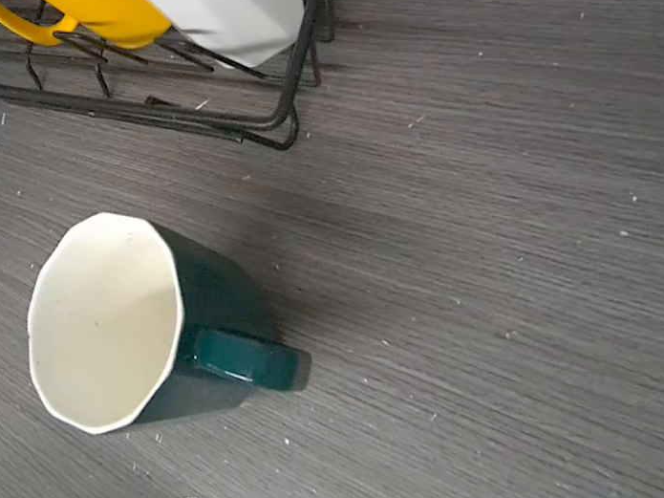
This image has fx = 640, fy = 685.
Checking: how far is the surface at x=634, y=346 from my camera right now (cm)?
About 29.1 centimetres
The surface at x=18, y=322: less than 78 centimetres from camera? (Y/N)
Y
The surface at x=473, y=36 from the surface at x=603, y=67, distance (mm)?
About 59 millimetres
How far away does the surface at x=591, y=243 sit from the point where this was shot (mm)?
About 303 millimetres
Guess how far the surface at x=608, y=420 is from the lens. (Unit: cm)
About 29.1 centimetres
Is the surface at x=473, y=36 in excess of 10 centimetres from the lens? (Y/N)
Y
